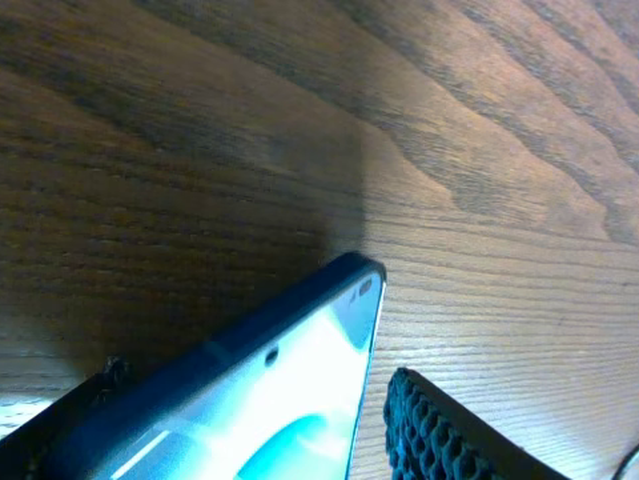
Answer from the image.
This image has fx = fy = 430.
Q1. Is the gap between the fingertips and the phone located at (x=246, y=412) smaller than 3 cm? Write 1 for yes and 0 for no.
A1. 1

